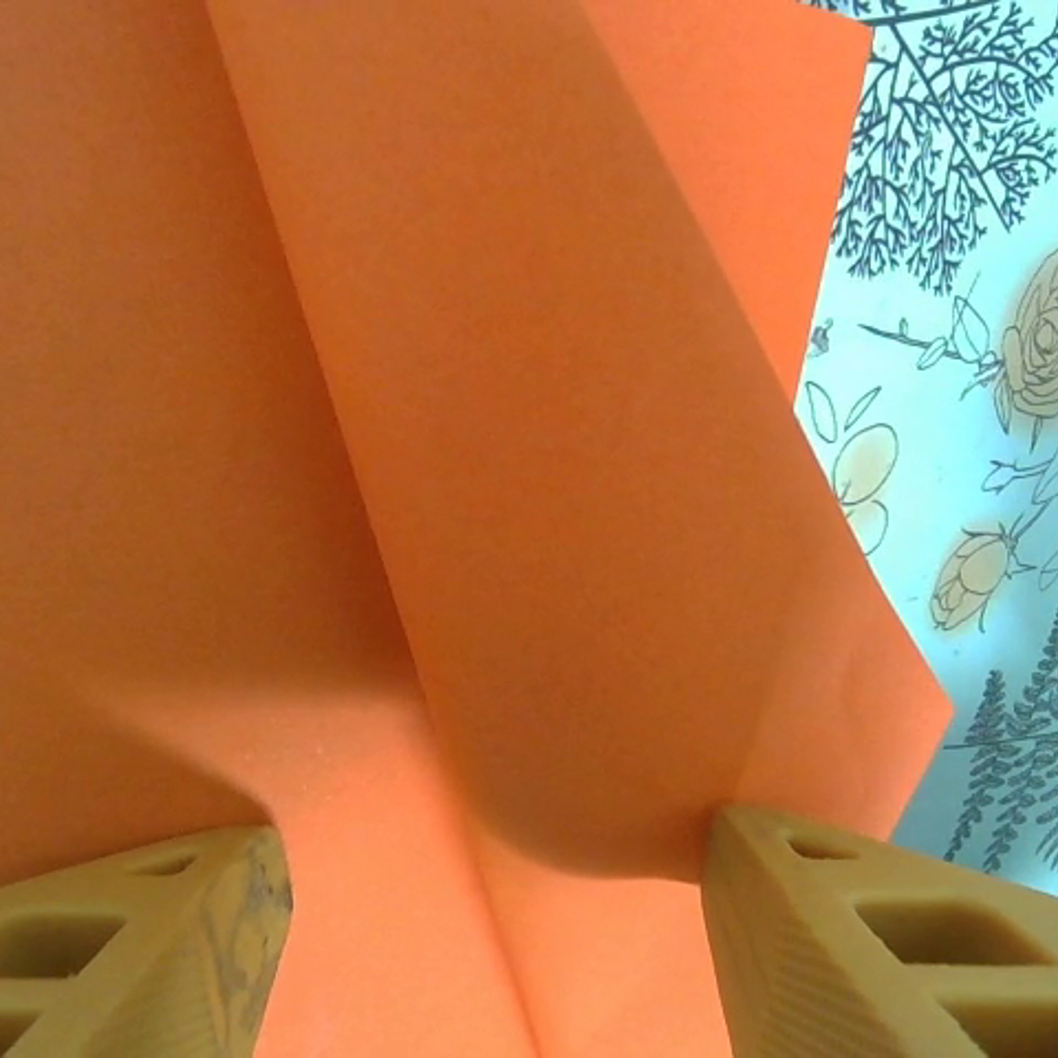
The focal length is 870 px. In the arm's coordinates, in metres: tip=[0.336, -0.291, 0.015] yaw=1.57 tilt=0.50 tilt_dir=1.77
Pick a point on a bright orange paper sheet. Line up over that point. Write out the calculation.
Bright orange paper sheet: at (587, 616)
Spot straight below the gripper: (466, 830)
Error right in the picture ≈ 0.012 m
Error up in the picture ≈ 0.026 m
Picture right, in the arm's axes = (cos(yaw), sin(yaw)) = (cos(1.57), sin(1.57)) = (0.001, 1.000)
Picture up, in the arm's axes = (-sin(yaw), cos(yaw)) = (-1.000, 0.001)
Move = error right × picture right + error up × picture up = 0.012 × (0.001, 1.000) + 0.026 × (-1.000, 0.001) = (-0.026, 0.012) m
Target = tip + move = (0.336, -0.291) + (-0.026, 0.012) = (0.310, -0.279) m
Distance to move = √((-0.026)² + 0.012²) = 0.029 m
Lined up before moving (within 0.02 m)? 0.029 ≥ 0.02, so no
